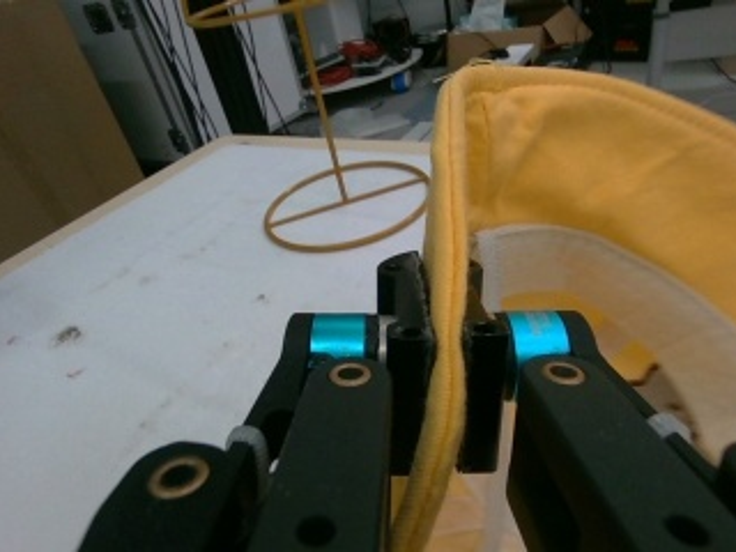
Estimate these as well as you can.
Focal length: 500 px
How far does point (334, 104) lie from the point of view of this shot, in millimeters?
2803
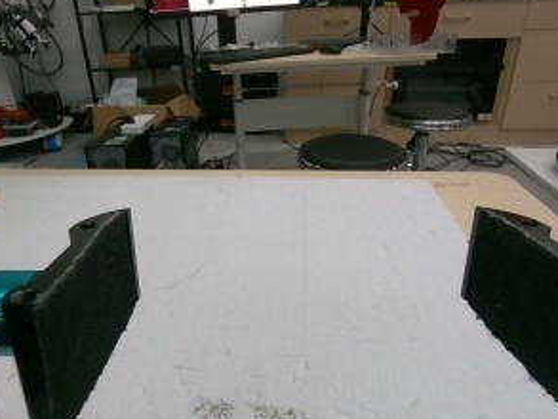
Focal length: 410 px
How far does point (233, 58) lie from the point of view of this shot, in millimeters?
1403
